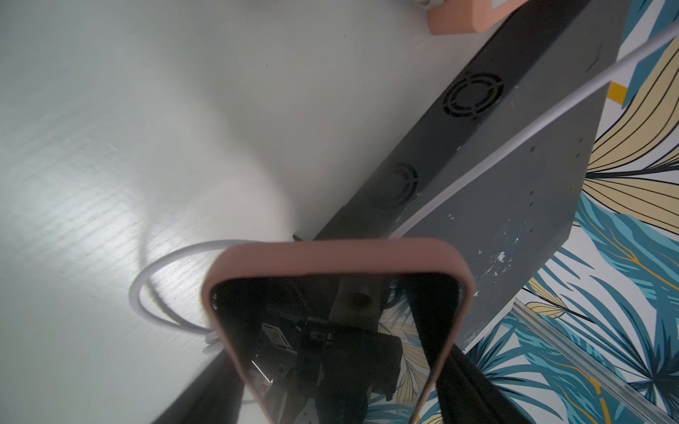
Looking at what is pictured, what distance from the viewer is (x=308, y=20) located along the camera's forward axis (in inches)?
4.59

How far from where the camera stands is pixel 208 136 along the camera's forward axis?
0.390 feet

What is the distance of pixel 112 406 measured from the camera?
166 mm

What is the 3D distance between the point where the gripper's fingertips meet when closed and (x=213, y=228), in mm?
98

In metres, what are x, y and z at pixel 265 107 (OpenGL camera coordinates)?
(-0.039, 0.051, -0.126)

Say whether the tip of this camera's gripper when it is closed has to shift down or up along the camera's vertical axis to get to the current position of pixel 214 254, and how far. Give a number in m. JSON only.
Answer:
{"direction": "up", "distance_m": 0.025}

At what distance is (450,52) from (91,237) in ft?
0.77

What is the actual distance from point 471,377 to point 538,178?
0.25m

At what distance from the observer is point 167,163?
4.54 inches

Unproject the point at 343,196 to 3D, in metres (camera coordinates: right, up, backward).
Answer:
(0.003, 0.010, -0.181)

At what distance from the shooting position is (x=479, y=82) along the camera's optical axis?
166mm

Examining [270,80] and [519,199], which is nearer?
[270,80]

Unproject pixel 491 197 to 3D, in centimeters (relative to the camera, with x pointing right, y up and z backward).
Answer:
(13.4, 1.1, -20.9)

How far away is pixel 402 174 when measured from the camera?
0.17 m

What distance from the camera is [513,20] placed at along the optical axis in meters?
0.17

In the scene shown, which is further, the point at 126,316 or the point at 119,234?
the point at 126,316

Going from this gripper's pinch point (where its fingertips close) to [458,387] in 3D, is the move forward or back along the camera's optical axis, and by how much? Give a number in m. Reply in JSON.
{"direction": "back", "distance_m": 0.022}

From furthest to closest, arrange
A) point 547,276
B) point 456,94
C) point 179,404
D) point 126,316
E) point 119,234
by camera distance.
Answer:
point 547,276 → point 456,94 → point 126,316 → point 119,234 → point 179,404

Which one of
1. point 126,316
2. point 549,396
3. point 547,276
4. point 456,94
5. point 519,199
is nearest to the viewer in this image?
point 126,316

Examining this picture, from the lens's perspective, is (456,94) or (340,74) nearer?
(340,74)

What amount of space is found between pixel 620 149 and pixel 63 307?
560 mm

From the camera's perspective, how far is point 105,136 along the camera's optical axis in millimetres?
100

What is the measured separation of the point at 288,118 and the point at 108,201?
0.308 ft

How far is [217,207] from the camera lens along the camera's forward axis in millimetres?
138

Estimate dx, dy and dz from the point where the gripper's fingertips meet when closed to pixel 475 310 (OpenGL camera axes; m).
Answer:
(0.206, -0.091, -0.264)

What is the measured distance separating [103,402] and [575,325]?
902mm

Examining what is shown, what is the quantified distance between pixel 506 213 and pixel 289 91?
23.8cm
